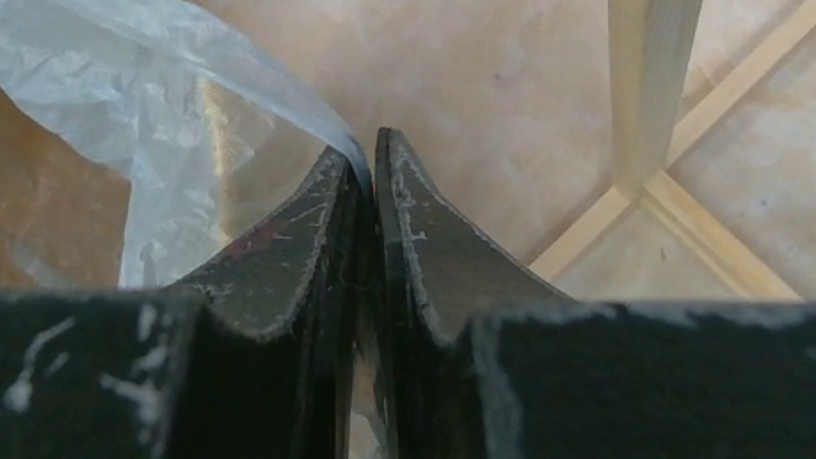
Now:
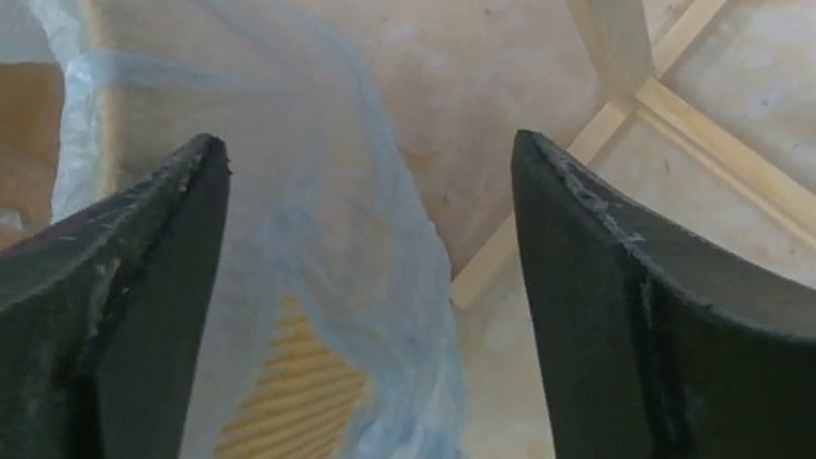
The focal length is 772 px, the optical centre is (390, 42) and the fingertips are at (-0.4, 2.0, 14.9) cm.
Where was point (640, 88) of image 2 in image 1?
[651, 178]
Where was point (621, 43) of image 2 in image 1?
[649, 139]
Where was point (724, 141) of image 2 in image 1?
[721, 236]
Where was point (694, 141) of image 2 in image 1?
[692, 233]
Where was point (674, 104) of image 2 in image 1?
[679, 196]
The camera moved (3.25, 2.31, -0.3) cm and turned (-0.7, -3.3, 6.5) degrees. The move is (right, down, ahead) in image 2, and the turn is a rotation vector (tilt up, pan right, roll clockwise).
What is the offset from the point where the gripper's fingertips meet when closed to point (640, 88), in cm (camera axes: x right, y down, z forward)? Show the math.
Same point in image 1: (651, 178)
Lens distortion: small
With the camera's turn undone = (651, 178) rotated by (0.7, 3.3, -6.5) degrees = (715, 138)
Parallax in x = 715 - 640 = 75 px
Pixels from centre = 715 - 390 = 325 px
Depth = (focal length × move right - pixels from centre × move ahead) / parallax = (772 × 3.25 - 325 × (-0.3)) / 75 = (2509 - (-97.5)) / 75 = 2606.5 / 75 = 34.8 cm
Right of the camera = (x - centre x) × depth / focal length = (640 - 390) × 34.8 / 772 = 11.3 cm
Down from the camera = (y - centre y) × depth / focal length = (88 - 42) × 34.8 / 772 = 2.1 cm
Offset = (right, down, depth) - fingertips = (11.3, 2.1, 34.8) - (-0.4, 2.0, 14.9) = (11.7, 0.1, 19.9) cm
Would the fingertips close on that exact spot? no
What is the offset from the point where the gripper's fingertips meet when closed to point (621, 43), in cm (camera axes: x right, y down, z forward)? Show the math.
Same point in image 1: (649, 139)
Lens distortion: small
With the camera's turn undone = (649, 139) rotated by (0.7, 3.3, -6.5) degrees = (708, 98)
Parallax in x = 708 - 621 = 87 px
Pixels from centre = 708 - 390 = 318 px
Depth = (focal length × move right - pixels from centre × move ahead) / parallax = (772 × 3.25 - 318 × (-0.3)) / 87 = (2509 - (-95.4)) / 87 = 2604.4 / 87 = 29.9 cm
Right of the camera = (x - centre x) × depth / focal length = (621 - 390) × 29.9 / 772 = 8.9 cm
Down from the camera = (y - centre y) × depth / focal length = (43 - 42) × 29.9 / 772 = 0.0 cm
Offset = (right, down, depth) - fingertips = (8.9, 0.0, 29.9) - (-0.4, 2.0, 14.9) = (9.3, -2.0, 15.0) cm
Would the fingertips close on that exact spot? no
